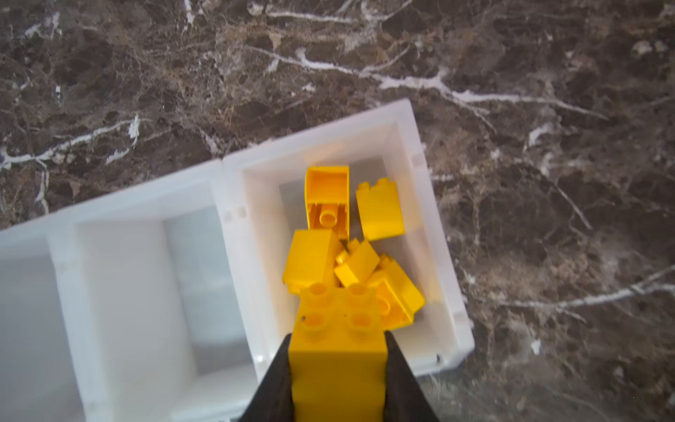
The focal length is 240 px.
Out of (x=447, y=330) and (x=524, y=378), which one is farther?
(x=524, y=378)

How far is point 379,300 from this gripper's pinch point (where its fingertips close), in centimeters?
7.0

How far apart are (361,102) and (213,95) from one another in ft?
0.48

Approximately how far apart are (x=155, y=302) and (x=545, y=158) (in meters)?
0.36

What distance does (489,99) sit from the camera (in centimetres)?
21.3

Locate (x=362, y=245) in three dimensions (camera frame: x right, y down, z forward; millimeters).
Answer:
(21, 24, 178)

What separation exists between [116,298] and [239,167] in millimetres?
132

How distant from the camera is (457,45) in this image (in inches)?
8.50

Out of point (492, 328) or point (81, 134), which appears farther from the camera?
point (81, 134)

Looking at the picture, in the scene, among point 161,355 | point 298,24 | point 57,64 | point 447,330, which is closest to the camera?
point 447,330

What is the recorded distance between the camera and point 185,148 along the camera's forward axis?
9.29 inches

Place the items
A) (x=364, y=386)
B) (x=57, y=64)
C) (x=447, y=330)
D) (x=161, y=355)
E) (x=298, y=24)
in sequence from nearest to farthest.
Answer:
(x=364, y=386)
(x=447, y=330)
(x=161, y=355)
(x=298, y=24)
(x=57, y=64)

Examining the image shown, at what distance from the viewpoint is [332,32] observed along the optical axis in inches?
8.89

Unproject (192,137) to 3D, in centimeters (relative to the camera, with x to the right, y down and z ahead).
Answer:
(-14.1, -6.9, 23.5)

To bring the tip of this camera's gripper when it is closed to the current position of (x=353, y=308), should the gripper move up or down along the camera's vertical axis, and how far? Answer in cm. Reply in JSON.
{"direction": "up", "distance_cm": 1.8}

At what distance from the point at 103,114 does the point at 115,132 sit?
0.075 ft

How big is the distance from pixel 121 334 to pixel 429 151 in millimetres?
277

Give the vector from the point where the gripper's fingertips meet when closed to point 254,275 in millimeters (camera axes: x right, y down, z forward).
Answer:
(-50, -14, 50)

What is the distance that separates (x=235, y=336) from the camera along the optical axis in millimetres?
225

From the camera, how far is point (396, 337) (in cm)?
19.7

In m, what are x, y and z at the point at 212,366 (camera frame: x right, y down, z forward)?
(-0.116, 0.138, 0.226)

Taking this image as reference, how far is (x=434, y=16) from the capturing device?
0.715 ft

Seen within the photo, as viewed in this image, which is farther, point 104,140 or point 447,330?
point 104,140

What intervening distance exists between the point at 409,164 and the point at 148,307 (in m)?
0.23

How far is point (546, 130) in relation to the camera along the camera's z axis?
8.20 inches

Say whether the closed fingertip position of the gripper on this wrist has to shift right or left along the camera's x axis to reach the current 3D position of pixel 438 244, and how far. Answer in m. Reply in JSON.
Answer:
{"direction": "right", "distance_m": 0.060}

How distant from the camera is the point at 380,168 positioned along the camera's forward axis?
21.5 centimetres
